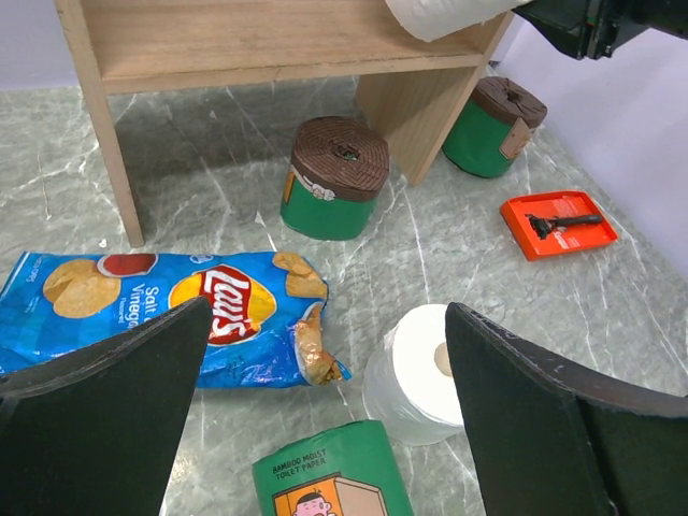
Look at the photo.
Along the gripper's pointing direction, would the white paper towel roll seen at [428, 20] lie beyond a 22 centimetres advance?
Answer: yes
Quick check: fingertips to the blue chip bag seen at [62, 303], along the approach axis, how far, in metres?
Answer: about 0.128 metres
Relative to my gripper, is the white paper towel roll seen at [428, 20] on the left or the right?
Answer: right
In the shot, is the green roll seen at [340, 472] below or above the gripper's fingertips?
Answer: below
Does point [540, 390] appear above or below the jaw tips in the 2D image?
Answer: below
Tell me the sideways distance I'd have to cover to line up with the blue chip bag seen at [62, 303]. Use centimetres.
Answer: left by 25.2 centimetres
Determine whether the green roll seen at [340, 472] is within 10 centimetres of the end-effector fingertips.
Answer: no
